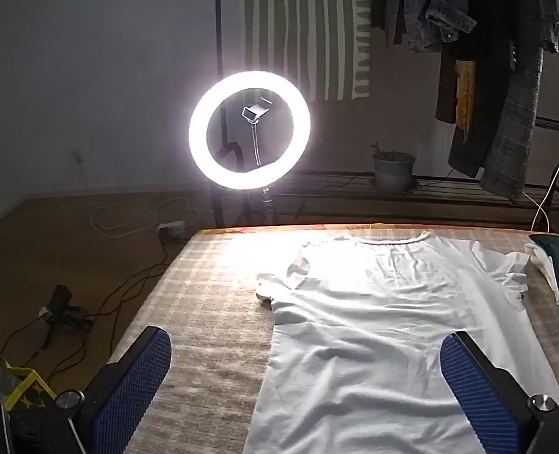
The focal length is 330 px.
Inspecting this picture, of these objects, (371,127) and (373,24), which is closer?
(373,24)

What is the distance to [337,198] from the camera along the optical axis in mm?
1107

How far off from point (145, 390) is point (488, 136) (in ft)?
3.56

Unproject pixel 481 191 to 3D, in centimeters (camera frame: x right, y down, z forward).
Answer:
(79.4, -15.0, 110.5)

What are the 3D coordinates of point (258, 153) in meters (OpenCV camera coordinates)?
(-0.047, -0.158, 0.687)

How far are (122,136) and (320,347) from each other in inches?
72.38

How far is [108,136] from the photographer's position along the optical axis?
1.78 metres

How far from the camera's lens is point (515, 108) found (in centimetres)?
71.1

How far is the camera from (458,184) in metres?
1.17

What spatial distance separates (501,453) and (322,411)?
1.038 ft

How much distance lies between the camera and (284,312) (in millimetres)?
481

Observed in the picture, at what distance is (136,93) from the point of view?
162.4 centimetres

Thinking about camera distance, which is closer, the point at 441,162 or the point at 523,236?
the point at 523,236

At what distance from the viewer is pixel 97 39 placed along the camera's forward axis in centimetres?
147.9

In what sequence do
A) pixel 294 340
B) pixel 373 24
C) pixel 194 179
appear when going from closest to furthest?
1. pixel 294 340
2. pixel 373 24
3. pixel 194 179

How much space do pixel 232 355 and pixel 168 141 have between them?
1578 millimetres

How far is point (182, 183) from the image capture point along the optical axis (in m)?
1.86

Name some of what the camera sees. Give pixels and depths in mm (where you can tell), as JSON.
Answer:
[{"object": "ring light", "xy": [249, 132]}, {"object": "checked tablecloth", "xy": [206, 328], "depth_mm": 492}, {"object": "white T-shirt", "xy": [369, 355], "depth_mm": 394}]
